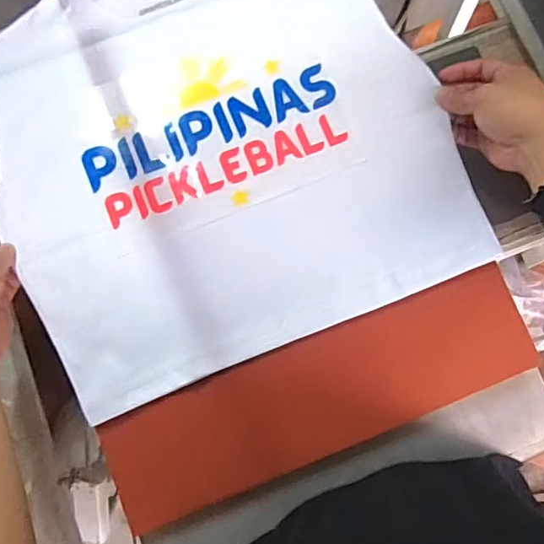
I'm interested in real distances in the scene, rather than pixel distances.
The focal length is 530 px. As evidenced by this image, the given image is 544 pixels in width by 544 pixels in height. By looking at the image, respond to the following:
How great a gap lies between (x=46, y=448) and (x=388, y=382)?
0.41m

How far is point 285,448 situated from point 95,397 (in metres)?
0.18

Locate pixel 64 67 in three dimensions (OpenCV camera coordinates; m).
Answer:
(-0.212, -0.209, 0.570)

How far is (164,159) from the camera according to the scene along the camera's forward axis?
0.54 meters

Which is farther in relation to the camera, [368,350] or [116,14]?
[116,14]

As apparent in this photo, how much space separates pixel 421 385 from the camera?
506mm

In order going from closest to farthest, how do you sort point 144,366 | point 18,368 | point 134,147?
point 144,366 < point 134,147 < point 18,368

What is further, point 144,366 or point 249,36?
point 249,36

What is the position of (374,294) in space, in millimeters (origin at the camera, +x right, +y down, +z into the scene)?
(98, 23, 505)

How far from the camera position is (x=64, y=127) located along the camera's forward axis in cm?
55.1

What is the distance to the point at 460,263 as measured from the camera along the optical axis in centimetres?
50.4

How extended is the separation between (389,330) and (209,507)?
0.24m

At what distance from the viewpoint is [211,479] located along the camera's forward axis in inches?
19.43

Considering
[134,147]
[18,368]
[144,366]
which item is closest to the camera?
[144,366]

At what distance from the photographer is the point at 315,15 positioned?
564 mm

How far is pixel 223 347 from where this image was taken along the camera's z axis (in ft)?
1.65

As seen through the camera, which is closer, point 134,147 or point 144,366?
point 144,366

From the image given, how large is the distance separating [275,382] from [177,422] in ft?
0.33

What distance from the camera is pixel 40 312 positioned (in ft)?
1.67

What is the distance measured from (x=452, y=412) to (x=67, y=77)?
0.51m

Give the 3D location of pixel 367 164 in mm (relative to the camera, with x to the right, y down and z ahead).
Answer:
(96, -105, 530)

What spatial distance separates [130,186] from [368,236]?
0.787 ft

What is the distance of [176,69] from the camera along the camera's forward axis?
1.851 feet
